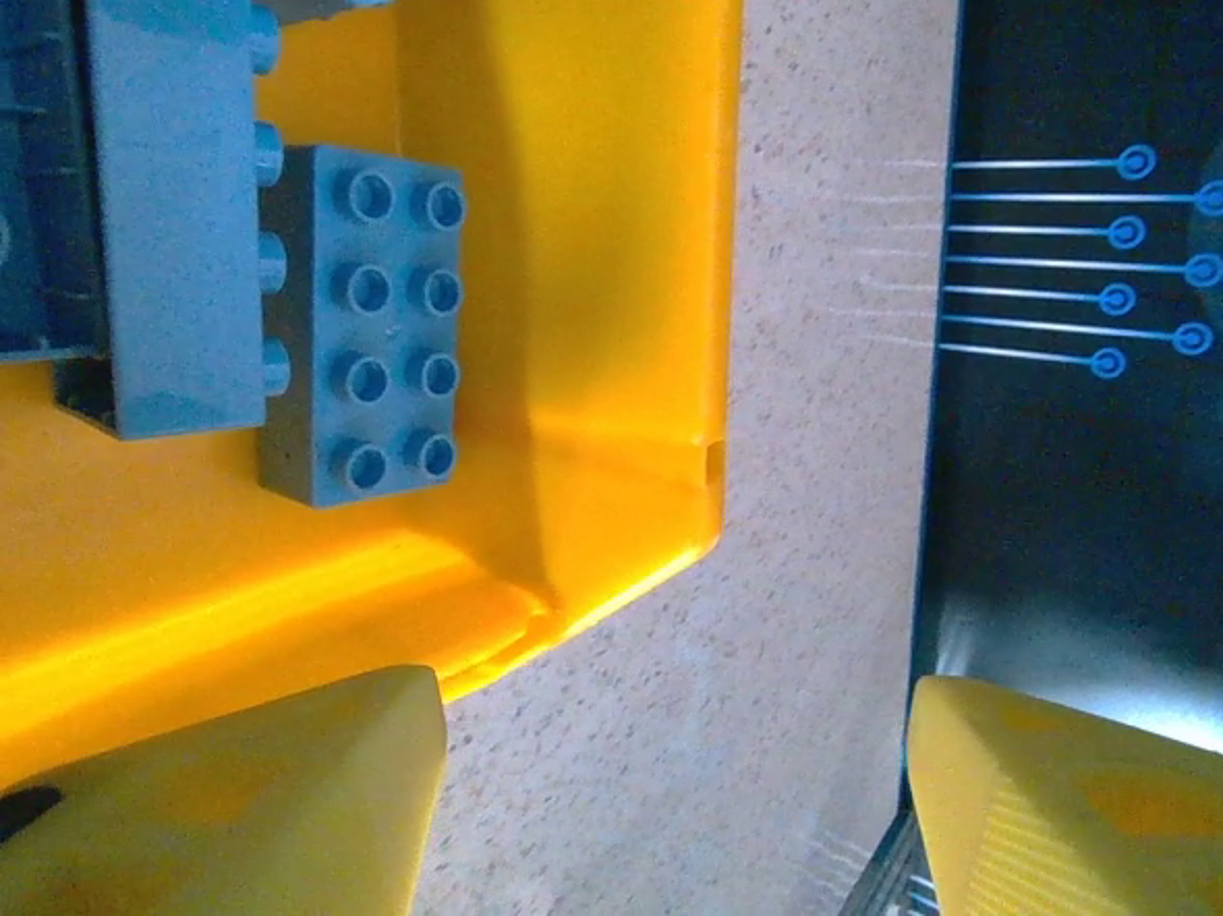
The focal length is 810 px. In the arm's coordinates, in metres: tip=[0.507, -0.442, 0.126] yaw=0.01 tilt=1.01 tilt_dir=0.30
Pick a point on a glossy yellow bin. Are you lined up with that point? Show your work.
Glossy yellow bin: pixel (173, 595)
Where the gripper would land if lowered vertically: (224, 536)
Error right in the image ≈ -0.010 m
Error up in the image ≈ -0.009 m
Image right, in the arm's axes = (cos(yaw), sin(yaw)) = (cos(0.01), sin(0.01)) = (1.000, 0.010)
Image up, in the arm's axes = (-sin(yaw), cos(yaw)) = (-0.010, 1.000)
Move = error right × image right + error up × image up = -0.010 × (1.000, 0.010) + (-0.009) × (-0.010, 1.000) = (-0.010, -0.009) m
Target = tip + move = (0.507, -0.442) + (-0.010, -0.009) = (0.497, -0.451) m
Length of the move = √((-0.010)² + (-0.009)²) = 0.013 m
Lined up (within 0.02 m)? 0.013 < 0.02, so yes
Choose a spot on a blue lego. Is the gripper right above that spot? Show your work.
Blue lego: pixel (365, 222)
Where the gripper would land if lowered vertically: (224, 536)
Error right in the image ≈ 0.018 m
Error up in the image ≈ 0.056 m
Image right, in the arm's axes = (cos(yaw), sin(yaw)) = (cos(0.01), sin(0.01)) = (1.000, 0.010)
Image up, in the arm's axes = (-sin(yaw), cos(yaw)) = (-0.010, 1.000)
Move = error right × image right + error up × image up = 0.018 × (1.000, 0.010) + 0.056 × (-0.010, 1.000) = (0.017, 0.056) m
Target = tip + move = (0.507, -0.442) + (0.017, 0.056) = (0.524, -0.386) m
Length of the move = √(0.017² + 0.056²) = 0.059 m
Lined up (within 0.02 m)? 0.059 ≥ 0.02, so no
